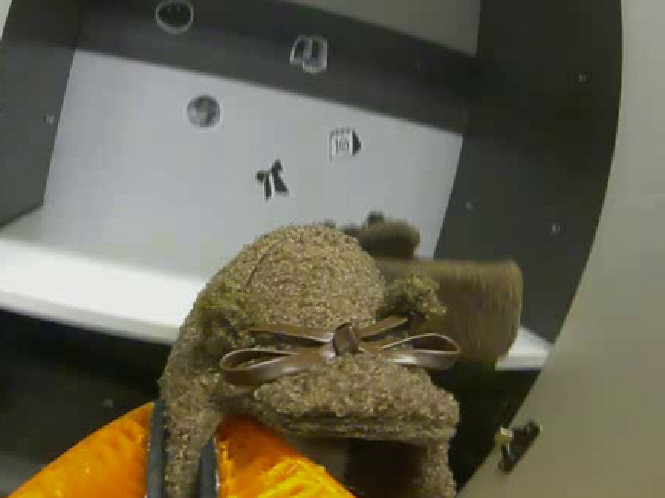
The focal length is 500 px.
1. Estimate the distance from the camera to the fuzzy brown shoe seen at column 314, row 336. No need to be exact.
14 centimeters
2. Estimate the distance from the camera to point column 260, row 161. No need to be exact.
56 centimeters
3. Estimate the distance from the camera to point column 233, row 60. No need to be exact.
51 centimeters
4. Estimate the distance from the camera to point column 28, row 16. No need to be exact.
27 centimeters
5. Estimate the distance from the camera to point column 301, row 391. No need to be exact.
13 centimeters
